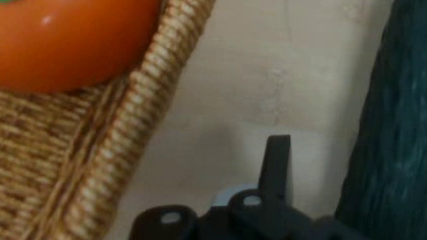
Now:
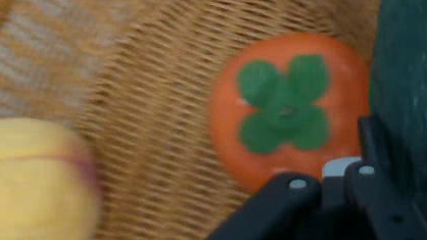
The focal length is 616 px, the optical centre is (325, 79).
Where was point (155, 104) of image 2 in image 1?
out of view
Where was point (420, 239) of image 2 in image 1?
on the gripper
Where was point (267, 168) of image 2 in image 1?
out of view
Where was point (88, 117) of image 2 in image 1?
out of view
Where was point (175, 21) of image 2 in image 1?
out of view
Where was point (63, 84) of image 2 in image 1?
out of view
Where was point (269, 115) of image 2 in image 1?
out of view
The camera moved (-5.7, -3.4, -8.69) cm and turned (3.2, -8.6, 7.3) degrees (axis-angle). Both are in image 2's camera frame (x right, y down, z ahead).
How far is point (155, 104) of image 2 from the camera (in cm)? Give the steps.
In image 1: out of view, so can't triangulate
Depth: about 36.3 cm
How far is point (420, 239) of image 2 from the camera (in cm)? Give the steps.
In image 1: it moves with the camera, so can't triangulate
Depth: about 11.2 cm
